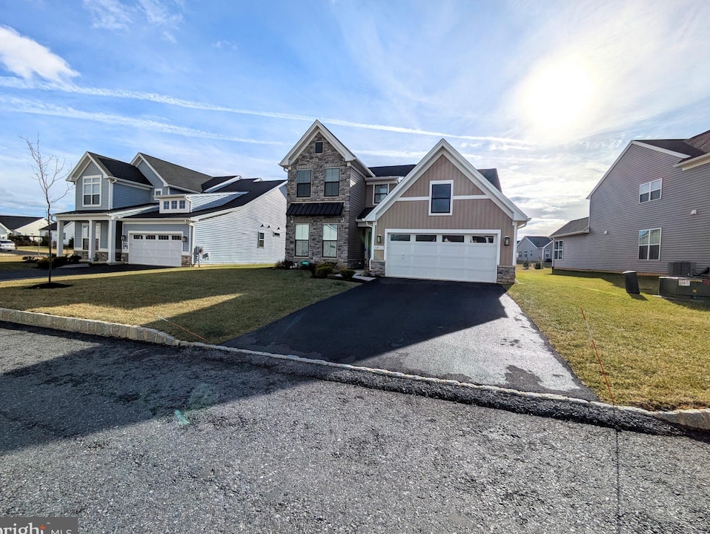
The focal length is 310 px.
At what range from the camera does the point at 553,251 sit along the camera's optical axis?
117ft

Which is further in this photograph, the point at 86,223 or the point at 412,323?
the point at 86,223

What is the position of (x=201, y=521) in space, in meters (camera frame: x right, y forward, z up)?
(-0.97, 2.02, -1.61)

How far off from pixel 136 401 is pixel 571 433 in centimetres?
467

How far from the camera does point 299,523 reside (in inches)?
78.4

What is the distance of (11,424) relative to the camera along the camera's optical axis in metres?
3.17

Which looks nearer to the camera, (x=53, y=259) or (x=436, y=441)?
(x=436, y=441)

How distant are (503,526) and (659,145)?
2449 centimetres

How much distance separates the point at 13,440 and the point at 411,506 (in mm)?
3550

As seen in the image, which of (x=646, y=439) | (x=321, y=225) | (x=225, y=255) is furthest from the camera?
(x=225, y=255)

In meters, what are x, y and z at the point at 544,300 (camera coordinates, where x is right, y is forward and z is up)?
(6.15, 9.79, -1.08)

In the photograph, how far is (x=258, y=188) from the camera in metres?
27.3

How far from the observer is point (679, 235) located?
15.8m

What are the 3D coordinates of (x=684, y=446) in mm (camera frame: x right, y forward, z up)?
(3032, 2760, -1642)

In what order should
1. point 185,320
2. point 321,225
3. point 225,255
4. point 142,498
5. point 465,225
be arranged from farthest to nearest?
point 225,255, point 321,225, point 465,225, point 185,320, point 142,498

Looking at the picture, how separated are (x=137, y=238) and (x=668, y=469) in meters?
27.0

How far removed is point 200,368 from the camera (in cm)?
457

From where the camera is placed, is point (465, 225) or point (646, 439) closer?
point (646, 439)

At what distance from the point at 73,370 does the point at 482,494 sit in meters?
5.43

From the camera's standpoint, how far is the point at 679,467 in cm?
248

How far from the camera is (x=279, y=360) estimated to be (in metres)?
4.80

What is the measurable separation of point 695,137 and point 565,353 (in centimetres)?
2292

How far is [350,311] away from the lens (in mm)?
8288
